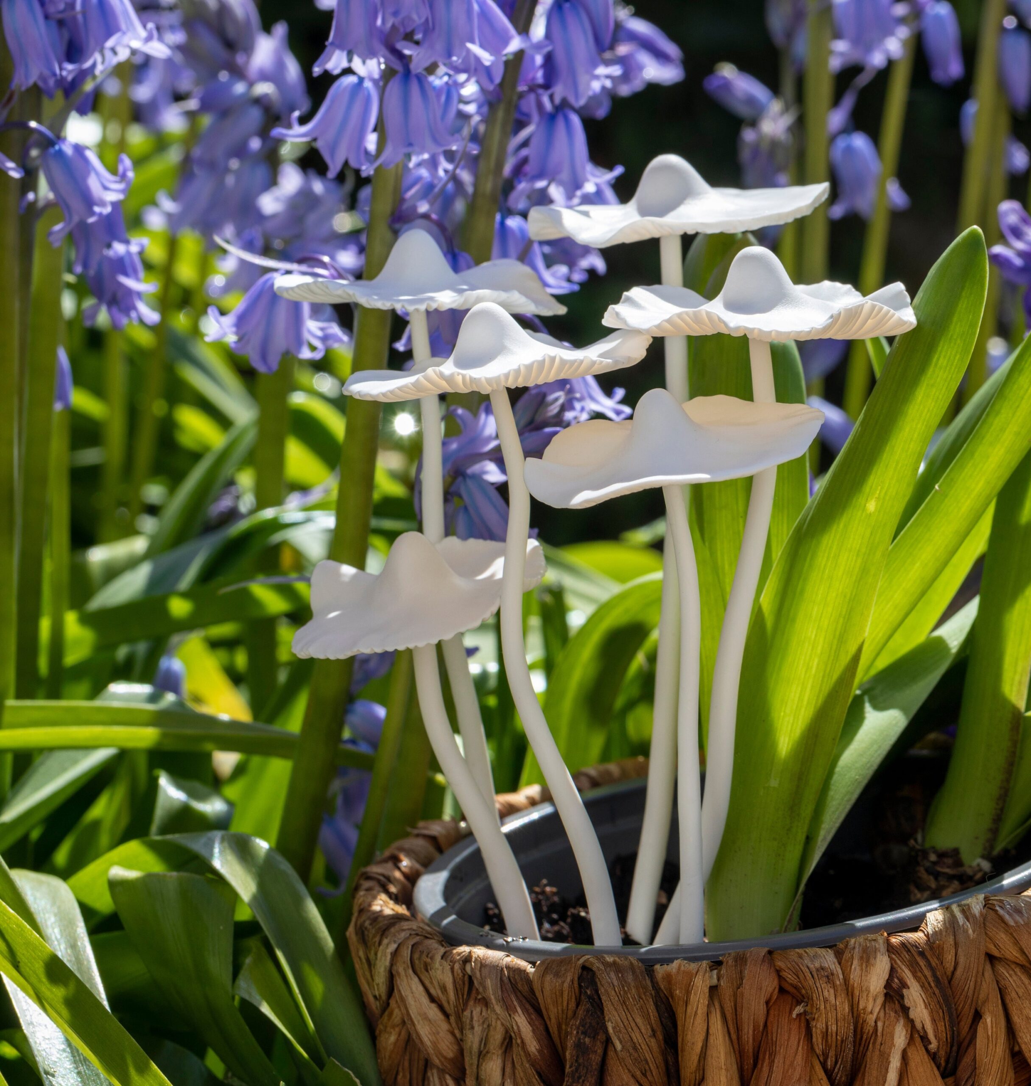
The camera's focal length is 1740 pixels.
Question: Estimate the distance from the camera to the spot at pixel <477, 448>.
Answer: 44.1 centimetres.

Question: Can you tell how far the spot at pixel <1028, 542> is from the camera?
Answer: 40.7 centimetres.

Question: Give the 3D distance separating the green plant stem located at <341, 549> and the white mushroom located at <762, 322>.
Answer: 15.9 centimetres.

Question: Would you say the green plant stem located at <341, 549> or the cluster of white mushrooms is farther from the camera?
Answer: The green plant stem.

